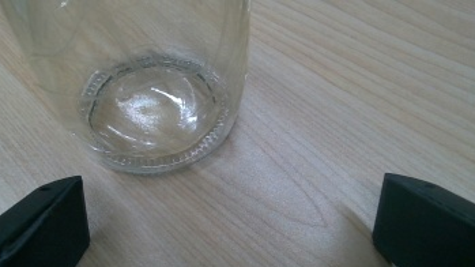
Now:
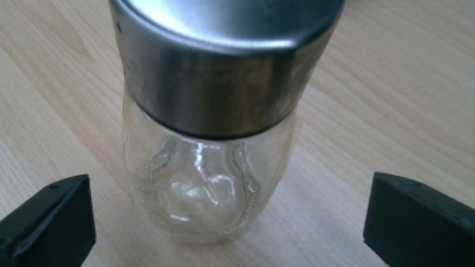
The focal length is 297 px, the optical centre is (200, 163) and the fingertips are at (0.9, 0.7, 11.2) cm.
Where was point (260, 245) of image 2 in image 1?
[234, 173]
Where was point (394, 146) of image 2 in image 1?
[408, 48]
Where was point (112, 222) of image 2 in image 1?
[41, 159]
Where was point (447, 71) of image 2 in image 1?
out of view
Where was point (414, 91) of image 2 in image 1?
out of view
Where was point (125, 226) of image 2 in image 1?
[58, 162]
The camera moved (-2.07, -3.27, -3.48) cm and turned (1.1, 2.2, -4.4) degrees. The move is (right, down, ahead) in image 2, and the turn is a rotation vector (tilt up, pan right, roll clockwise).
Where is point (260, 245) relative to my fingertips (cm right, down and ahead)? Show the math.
Match in image 1: (234, 173)
Lens distortion: small
Corrected for the turn = (234, 173) rotated by (-1.1, -2.2, 4.4) degrees = (221, 181)
Parallax in y = 181 − 245 = -64 px
Pixels from centre = 181 − 163 = 18 px
Depth = (focal length × move down − pixels from centre × move ahead) / parallax = (297 × (-3.27) − 18 × (-3.48)) / (-64) = (-971.19 − (-62.64)) / (-64) = -908.55 / (-64) = 14.2 cm
Right of the camera = (x − centre x) × depth / focal length = (260 − 200) × 14.2 / 297 = 2.9 cm
Down from the camera = (y − centre y) × depth / focal length = (245 − 163) × 14.2 / 297 = 3.9 cm
Offset = (right, down, depth) − fingertips = (2.9, 3.9, 14.2) − (0.9, 0.7, 11.2) = (2.0, 3.2, 3.0) cm
Would closing now pinch that exact spot? no
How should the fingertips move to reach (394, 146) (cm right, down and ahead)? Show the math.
Match in image 1: (408, 48)
Lens distortion: small
Corrected for the turn = (408, 48) rotated by (-1.1, -2.2, 4.4) degrees = (398, 73)
Parallax in y = 73 − 146 = -73 px
Pixels from centre = 73 − 163 = -90 px
Depth = (focal length × move down − pixels from centre × move ahead) / parallax = (297 × (-3.27) − (-90) × (-3.48)) / (-73) = (-971.19 − 313.2) / (-73) = -1284.39 / (-73) = 17.6 cm
Right of the camera = (x − centre x) × depth / focal length = (394 − 200) × 17.6 / 297 = 11.5 cm
Down from the camera = (y − centre y) × depth / focal length = (146 − 163) × 17.6 / 297 = -1.0 cm
Offset = (right, down, depth) − fingertips = (11.5, -1.0, 17.6) − (0.9, 0.7, 11.2) = (10.6, -1.7, 6.4) cm
Would closing now pinch that exact spot? no
